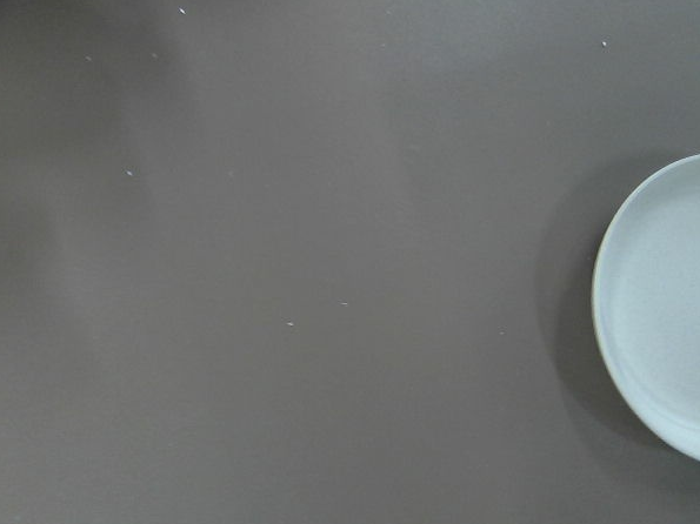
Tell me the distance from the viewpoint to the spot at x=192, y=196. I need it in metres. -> 0.319m.
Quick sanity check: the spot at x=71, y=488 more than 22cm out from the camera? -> Yes
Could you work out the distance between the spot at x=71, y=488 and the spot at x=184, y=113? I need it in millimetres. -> I'd say 219mm.
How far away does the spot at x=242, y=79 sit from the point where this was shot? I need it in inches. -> 13.0in, roughly.
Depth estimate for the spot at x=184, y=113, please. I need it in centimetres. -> 32.3cm or so.
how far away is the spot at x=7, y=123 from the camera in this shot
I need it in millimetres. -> That's 308mm.
